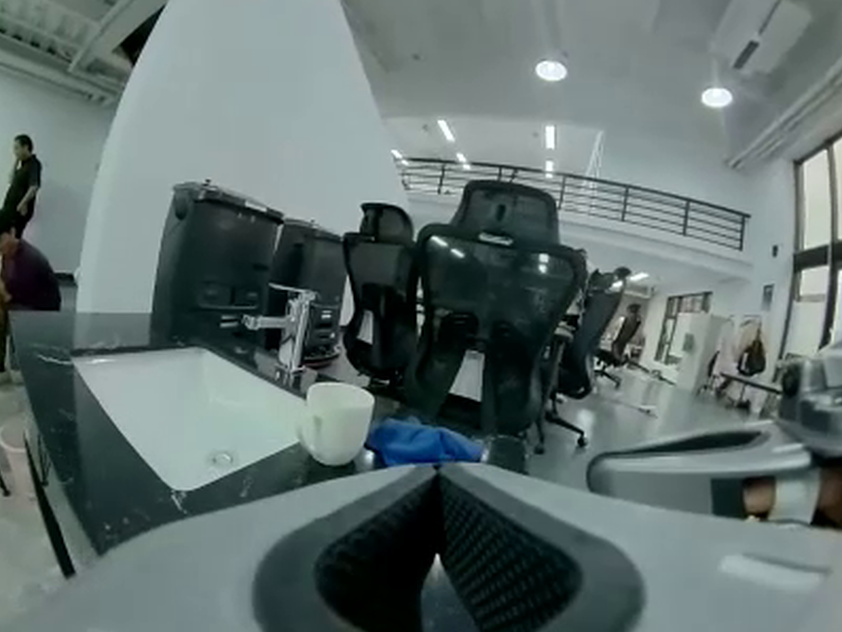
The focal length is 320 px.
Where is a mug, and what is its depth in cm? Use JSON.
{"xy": [337, 419], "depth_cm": 33.0}
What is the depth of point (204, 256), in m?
1.295
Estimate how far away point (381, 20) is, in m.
4.337
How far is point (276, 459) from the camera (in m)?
0.324
